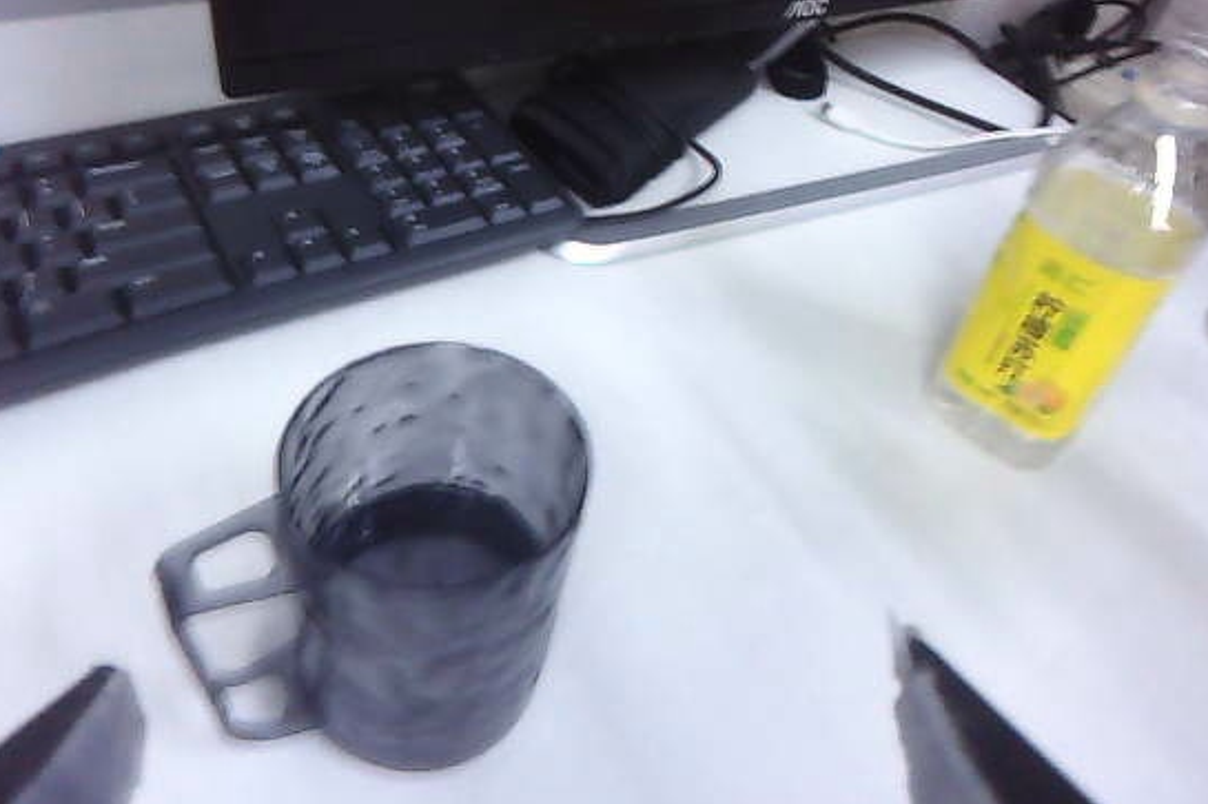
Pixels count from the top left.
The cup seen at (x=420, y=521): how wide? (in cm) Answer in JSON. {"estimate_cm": 7.9}
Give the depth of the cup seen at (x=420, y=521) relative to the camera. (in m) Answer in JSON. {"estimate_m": 0.315}
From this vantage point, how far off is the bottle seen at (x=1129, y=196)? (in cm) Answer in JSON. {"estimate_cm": 32.6}
